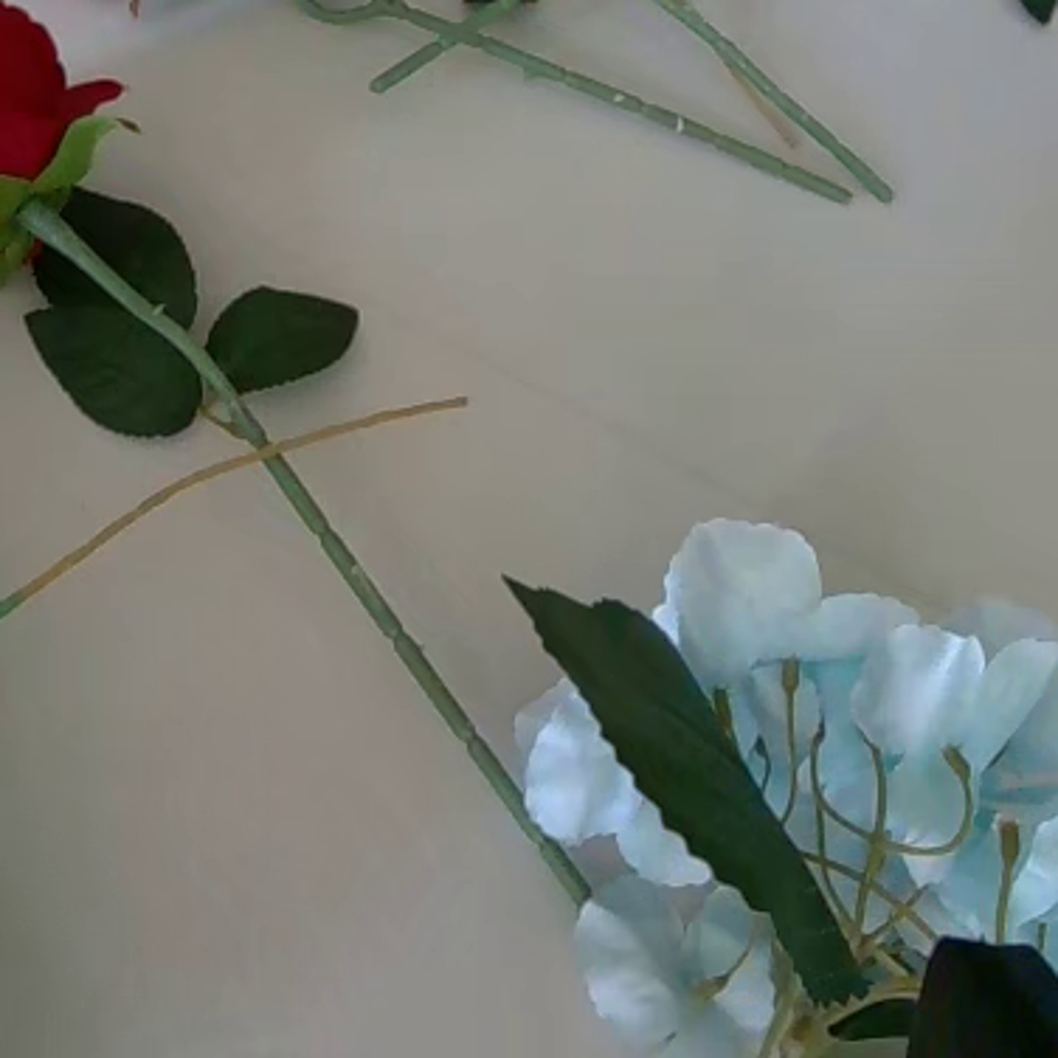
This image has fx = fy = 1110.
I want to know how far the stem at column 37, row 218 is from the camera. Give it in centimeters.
Approx. 30 centimeters
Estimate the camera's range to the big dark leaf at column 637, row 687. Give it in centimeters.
Approx. 23 centimeters
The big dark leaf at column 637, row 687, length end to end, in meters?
Approx. 0.09 meters
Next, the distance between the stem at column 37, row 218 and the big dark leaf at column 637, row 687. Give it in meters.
Approx. 0.20 meters
